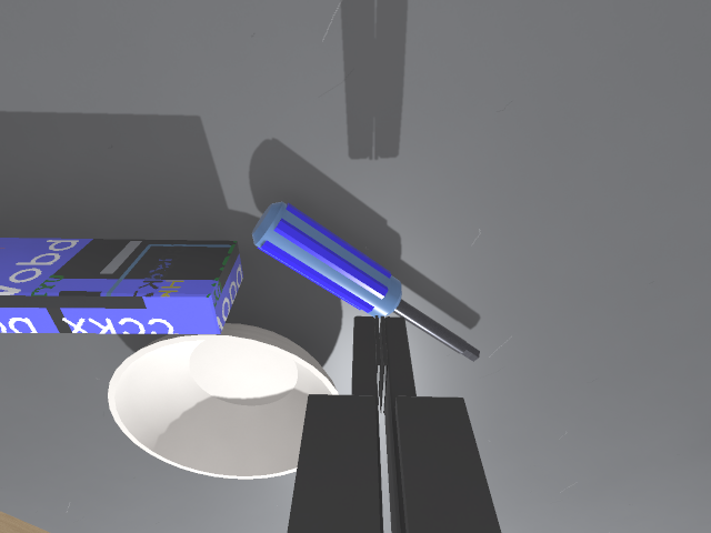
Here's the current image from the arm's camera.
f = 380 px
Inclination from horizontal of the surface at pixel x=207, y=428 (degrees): 49°
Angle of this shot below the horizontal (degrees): 56°
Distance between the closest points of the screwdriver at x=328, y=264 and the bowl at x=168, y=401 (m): 0.029m
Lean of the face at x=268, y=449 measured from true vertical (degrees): 31°
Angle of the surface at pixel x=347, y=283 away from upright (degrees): 83°
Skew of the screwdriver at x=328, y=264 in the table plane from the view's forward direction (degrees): 50°
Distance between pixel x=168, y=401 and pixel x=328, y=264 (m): 0.130m
